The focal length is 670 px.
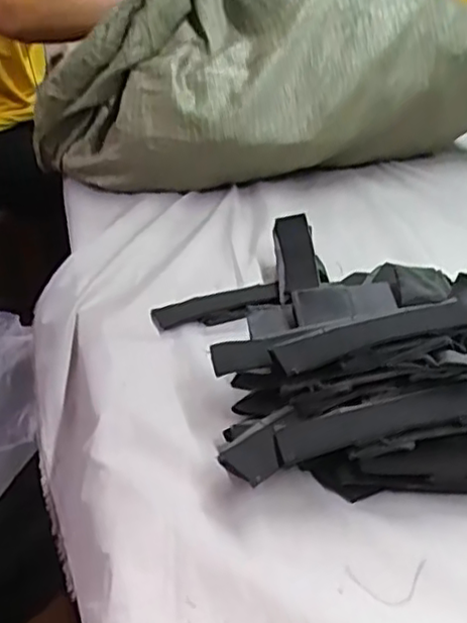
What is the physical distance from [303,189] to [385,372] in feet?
1.869

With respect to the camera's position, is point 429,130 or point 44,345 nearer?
point 44,345

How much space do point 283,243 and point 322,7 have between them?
458 mm

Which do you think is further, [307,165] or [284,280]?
[307,165]

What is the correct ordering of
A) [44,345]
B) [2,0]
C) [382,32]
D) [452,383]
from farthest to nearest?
[382,32], [2,0], [44,345], [452,383]

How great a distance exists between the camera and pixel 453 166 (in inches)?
44.51

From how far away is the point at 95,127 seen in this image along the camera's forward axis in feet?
3.452

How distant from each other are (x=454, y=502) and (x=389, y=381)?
10.2 cm

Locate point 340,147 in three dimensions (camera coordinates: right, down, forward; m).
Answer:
(0.168, -0.256, 1.044)

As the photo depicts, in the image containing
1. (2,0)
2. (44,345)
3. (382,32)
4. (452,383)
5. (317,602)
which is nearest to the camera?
(317,602)

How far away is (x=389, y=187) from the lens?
105.2cm

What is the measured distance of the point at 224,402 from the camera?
0.587m

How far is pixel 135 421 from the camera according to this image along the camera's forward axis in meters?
0.558

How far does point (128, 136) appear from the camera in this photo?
98.5cm

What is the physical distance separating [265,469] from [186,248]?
1.421ft

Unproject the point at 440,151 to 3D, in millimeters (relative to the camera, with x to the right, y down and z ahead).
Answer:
(363, -280, 1165)

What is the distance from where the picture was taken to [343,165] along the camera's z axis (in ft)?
3.598

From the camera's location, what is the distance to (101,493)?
0.507 metres

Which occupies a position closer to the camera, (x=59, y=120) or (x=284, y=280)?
(x=284, y=280)

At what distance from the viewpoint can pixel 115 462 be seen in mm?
526

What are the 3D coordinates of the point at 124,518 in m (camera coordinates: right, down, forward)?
(-0.078, 0.148, 0.481)

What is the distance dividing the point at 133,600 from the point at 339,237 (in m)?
0.567

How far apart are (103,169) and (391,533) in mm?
708
